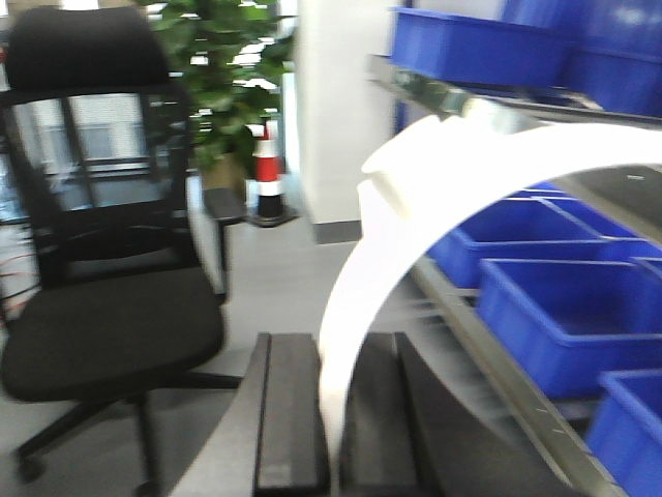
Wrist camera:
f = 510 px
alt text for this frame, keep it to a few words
Gripper holding a curved white object indoors
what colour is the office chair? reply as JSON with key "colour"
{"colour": "black"}
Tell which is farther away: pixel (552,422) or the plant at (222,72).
the plant at (222,72)
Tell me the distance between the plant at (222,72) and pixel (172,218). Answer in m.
1.2 meters
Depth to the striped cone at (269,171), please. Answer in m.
2.5 meters
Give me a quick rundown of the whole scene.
A dark gripper is in the foreground with a long curved white piece at its jaws. Behind it is an indoor space with a grey floor, an office chair on the left and blue bins along the right. A leafy plant and a striped traffic cone are near the windows at the back.
